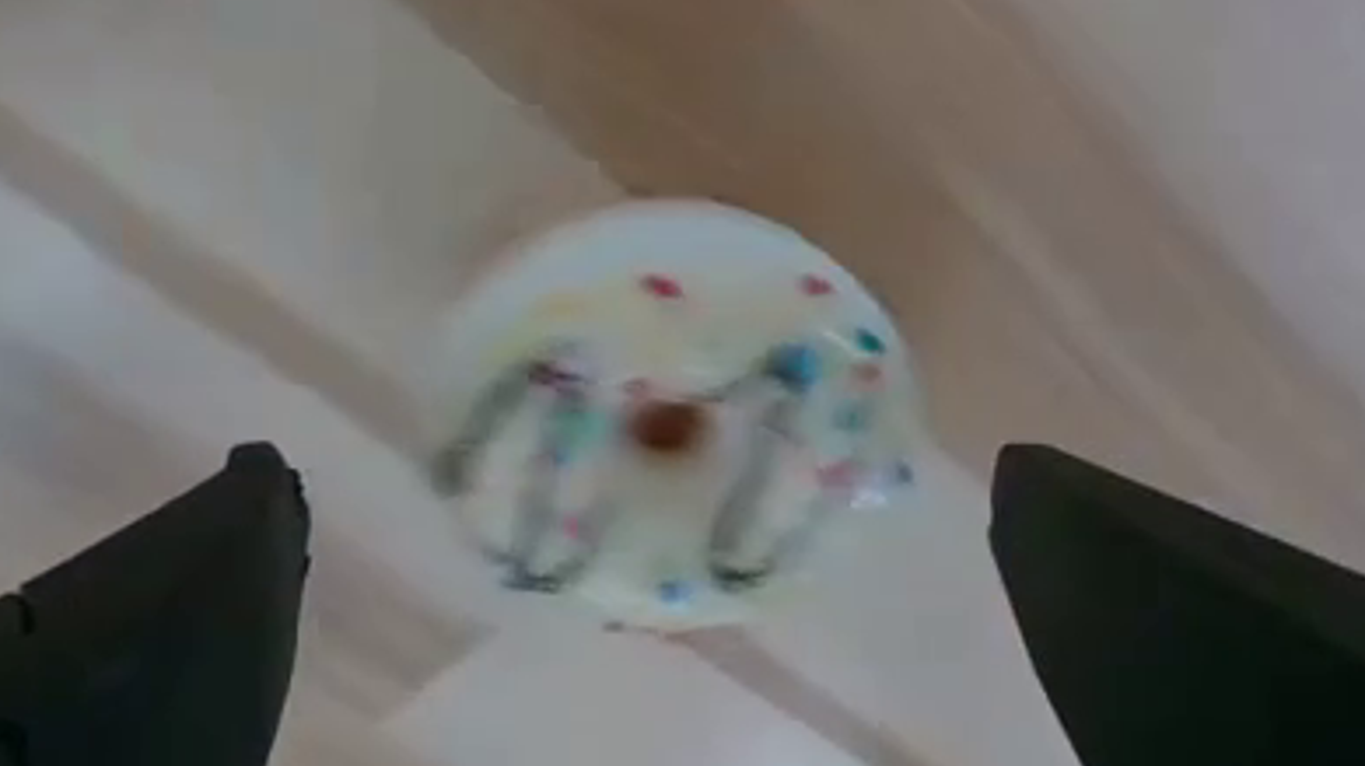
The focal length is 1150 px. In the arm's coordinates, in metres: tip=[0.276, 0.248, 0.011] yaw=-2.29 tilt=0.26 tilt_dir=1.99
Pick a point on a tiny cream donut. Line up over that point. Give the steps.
Tiny cream donut: at (666, 407)
Where the gripper would land: (660, 465)
Offset right in the image ~ 0.000 m
Offset up in the image ~ 0.007 m
Image right, in the arm's axes = (cos(yaw), sin(yaw)) = (cos(-2.29), sin(-2.29)) = (-0.659, -0.752)
Image up, in the arm's axes = (-sin(yaw), cos(yaw)) = (0.752, -0.659)
Move = offset right * image right + offset up * image up = 0.000 * (-0.659, -0.752) + 0.007 * (0.752, -0.659) = (0.005, -0.005) m
Target = tip + move = (0.276, 0.248) + (0.005, -0.005) = (0.281, 0.243) m
Length of the move = sqrt(0.005**2 + (-0.005)**2) = 0.007 m
Lined up already (within 0.02 m)? 0.007 < 0.02, so yes
